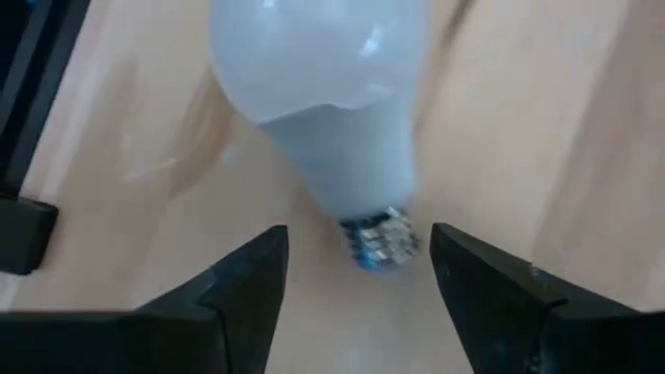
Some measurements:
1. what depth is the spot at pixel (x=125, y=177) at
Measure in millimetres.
129 mm
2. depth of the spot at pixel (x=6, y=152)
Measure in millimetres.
131 mm
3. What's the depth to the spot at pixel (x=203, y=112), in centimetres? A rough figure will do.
13 cm
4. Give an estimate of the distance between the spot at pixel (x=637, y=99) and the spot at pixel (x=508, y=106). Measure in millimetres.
48 mm
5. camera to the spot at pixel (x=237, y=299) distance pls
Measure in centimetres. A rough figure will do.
7 cm
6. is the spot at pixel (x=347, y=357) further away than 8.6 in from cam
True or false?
False
